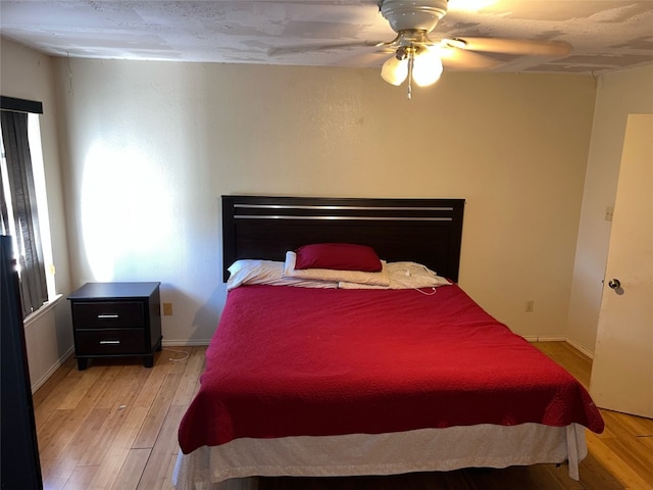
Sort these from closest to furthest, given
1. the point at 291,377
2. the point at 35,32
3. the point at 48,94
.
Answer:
the point at 291,377
the point at 35,32
the point at 48,94

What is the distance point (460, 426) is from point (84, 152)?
3.11m

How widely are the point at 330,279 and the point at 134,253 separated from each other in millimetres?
1548

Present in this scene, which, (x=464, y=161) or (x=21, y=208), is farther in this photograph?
(x=464, y=161)

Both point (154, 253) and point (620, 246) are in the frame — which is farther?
point (154, 253)

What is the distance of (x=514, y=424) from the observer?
208 centimetres

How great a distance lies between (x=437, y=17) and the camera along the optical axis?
1.81 meters

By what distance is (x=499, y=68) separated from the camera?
3.36 meters

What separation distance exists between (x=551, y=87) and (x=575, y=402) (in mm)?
2529

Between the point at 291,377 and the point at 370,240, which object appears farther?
the point at 370,240

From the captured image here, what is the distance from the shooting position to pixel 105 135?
3395 mm

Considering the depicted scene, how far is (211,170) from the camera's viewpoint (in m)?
3.51

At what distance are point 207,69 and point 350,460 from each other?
2.76m

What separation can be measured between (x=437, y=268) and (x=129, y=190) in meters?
2.48

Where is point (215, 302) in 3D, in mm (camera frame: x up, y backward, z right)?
(-465, -3736, -893)

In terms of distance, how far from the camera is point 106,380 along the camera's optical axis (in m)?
3.20

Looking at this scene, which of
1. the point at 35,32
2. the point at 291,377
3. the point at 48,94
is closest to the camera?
the point at 291,377

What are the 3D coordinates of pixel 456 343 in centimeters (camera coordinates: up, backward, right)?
(-51, -240, 67)

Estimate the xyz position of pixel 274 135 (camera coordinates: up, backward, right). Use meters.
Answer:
(0.83, -3.50, -0.39)

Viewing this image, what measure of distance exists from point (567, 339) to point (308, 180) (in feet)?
8.62

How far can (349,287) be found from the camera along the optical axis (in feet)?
10.7

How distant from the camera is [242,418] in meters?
1.97

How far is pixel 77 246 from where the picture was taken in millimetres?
3521
